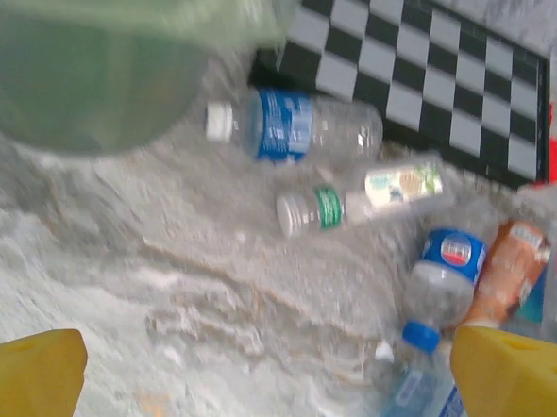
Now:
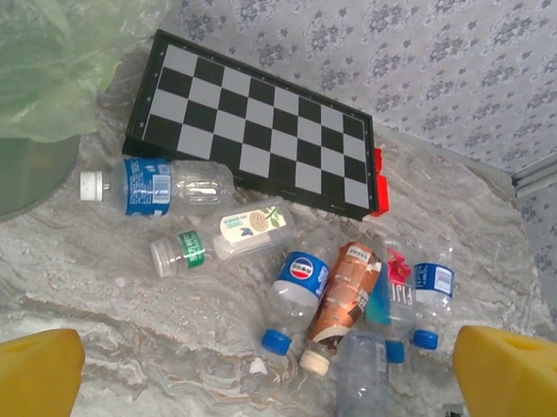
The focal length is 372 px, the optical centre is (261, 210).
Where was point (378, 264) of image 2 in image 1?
[546, 252]
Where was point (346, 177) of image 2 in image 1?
[510, 138]
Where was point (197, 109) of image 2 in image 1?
[340, 37]
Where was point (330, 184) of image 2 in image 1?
[491, 145]
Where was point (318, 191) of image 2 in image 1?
[476, 153]
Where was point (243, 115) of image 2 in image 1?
[392, 48]
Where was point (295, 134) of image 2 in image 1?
[453, 77]
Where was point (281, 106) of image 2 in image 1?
[439, 38]
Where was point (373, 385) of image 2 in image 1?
hidden
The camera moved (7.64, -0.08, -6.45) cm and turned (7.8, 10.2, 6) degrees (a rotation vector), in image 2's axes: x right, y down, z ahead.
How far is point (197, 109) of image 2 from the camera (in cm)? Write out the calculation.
In image 1: (340, 37)
Lens distortion: small
Corrected for the turn = (340, 37) rotated by (-7.8, -10.2, -6) degrees = (256, 94)
Shift in x = 256 - 197 = 59 px
Pixels from centre = 256 - 261 = -5 px
Depth = (focal length * move right - pixels from centre * move ahead) / shift = (372 * 7.64 - (-5) * (-6.45)) / 59 = (2842.08 - 32.25) / 59 = 2809.83 / 59 = 47.6 cm
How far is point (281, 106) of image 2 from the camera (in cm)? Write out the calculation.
In image 1: (439, 38)
Lens distortion: small
Corrected for the turn = (439, 38) rotated by (-7.8, -10.2, -6) degrees = (343, 92)
Shift in x = 343 - 281 = 62 px
Pixels from centre = 343 - 261 = 82 px
Depth = (focal length * move right - pixels from centre * move ahead) / shift = (372 * 7.64 - 82 * (-6.45)) / 62 = (2842.08 - (-528.9)) / 62 = 3370.98 / 62 = 54.4 cm
